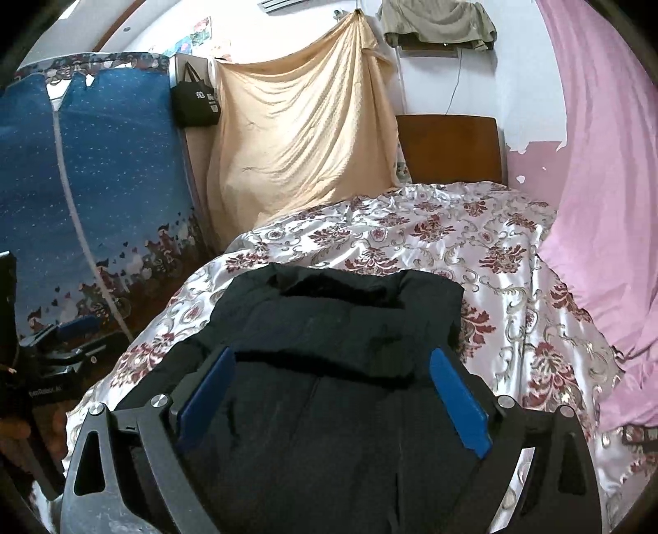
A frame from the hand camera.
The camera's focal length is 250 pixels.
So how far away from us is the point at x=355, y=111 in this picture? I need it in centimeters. 124.7 centimetres
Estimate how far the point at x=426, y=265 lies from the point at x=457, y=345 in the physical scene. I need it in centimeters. 30.2 centimetres
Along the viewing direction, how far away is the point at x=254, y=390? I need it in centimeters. 32.6 centimetres
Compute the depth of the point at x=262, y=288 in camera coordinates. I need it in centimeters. 52.8 centimetres
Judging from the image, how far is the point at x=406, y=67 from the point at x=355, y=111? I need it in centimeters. 62.3 centimetres
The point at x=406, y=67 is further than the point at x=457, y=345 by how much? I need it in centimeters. 86.9 centimetres
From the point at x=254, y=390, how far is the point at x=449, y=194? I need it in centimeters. 132.5 centimetres
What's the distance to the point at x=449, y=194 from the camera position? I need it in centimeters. 121.9 centimetres
